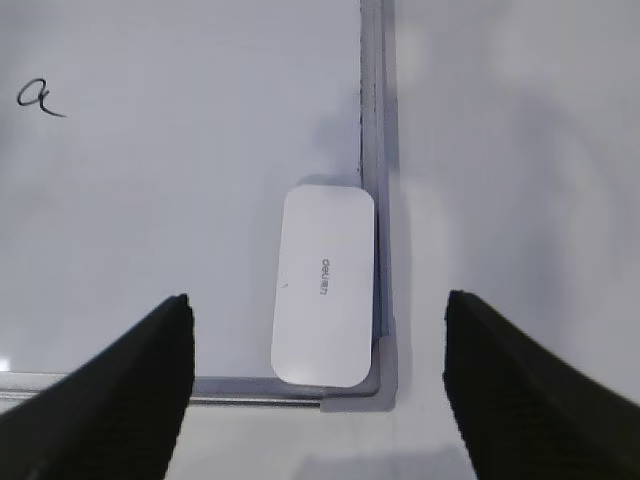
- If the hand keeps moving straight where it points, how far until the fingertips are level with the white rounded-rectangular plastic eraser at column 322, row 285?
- Roughly 6.5 inches.
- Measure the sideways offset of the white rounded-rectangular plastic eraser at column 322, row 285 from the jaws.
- From here, 0.2 inches right.
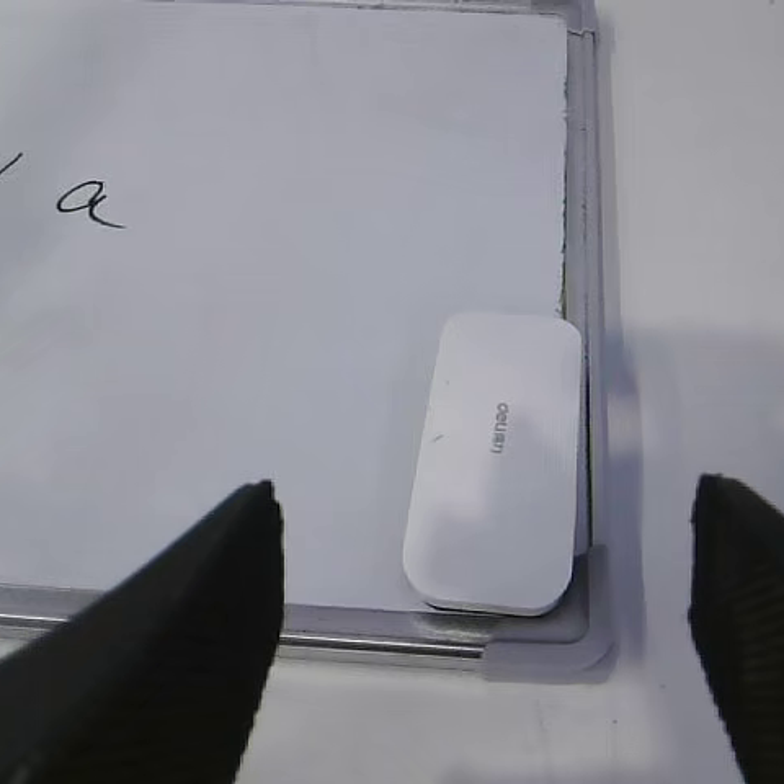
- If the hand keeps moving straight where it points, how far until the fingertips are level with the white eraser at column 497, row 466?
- Roughly 6.3 inches.
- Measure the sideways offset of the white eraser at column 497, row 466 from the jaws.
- From here, 0.3 inches right.
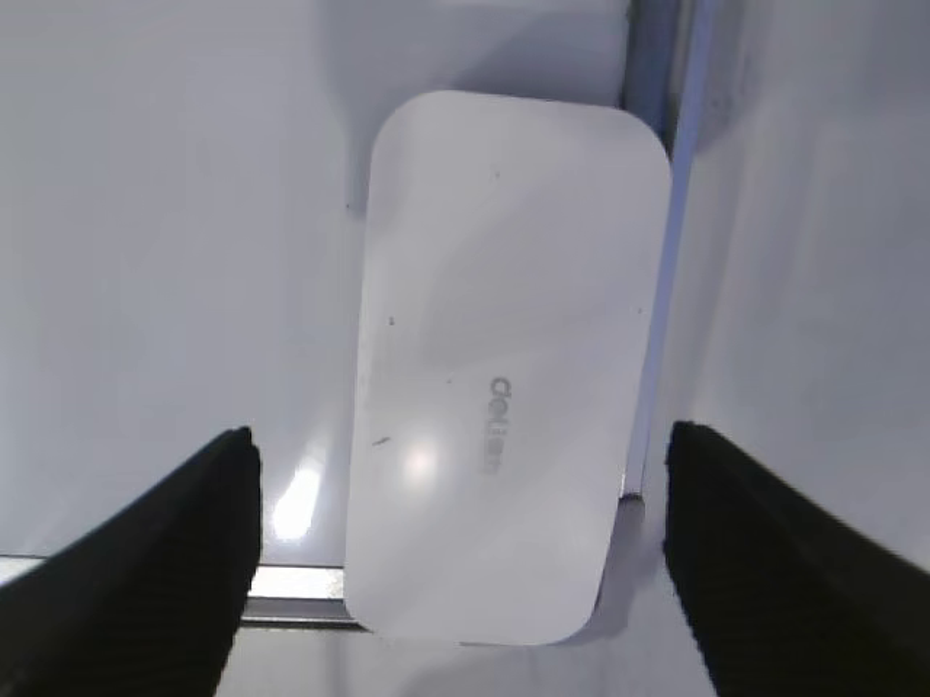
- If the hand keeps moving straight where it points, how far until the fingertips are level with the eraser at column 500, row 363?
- Roughly 1.5 inches.
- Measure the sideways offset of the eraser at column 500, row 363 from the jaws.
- From here, 0.4 inches right.
